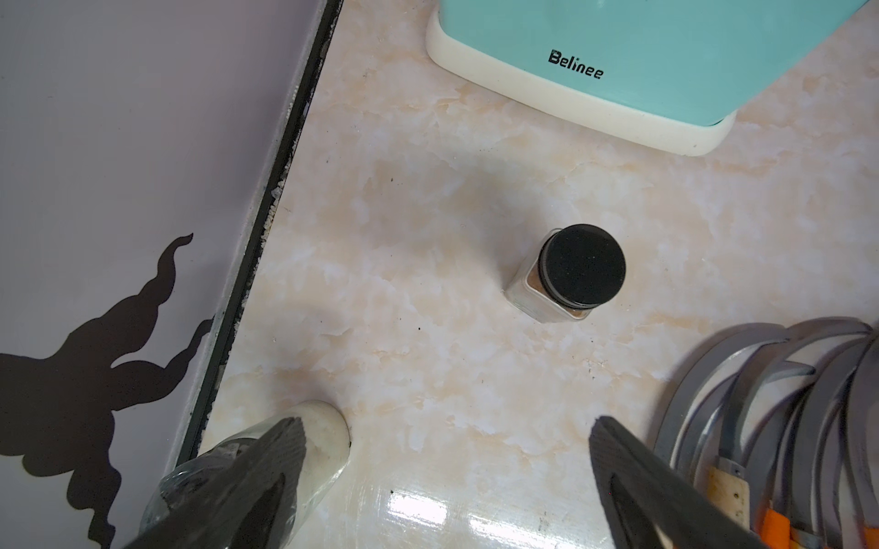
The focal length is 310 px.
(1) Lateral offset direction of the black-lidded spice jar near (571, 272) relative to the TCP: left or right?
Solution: right
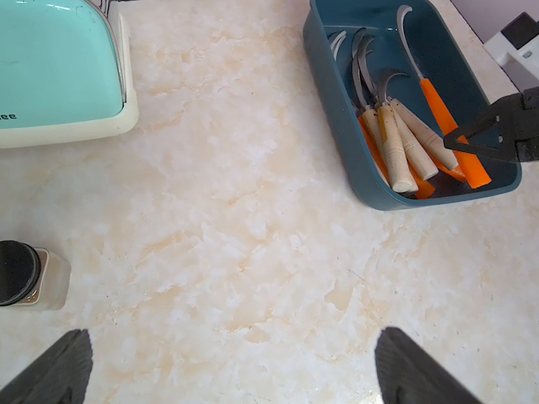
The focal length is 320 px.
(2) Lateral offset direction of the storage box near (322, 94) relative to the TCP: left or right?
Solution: right
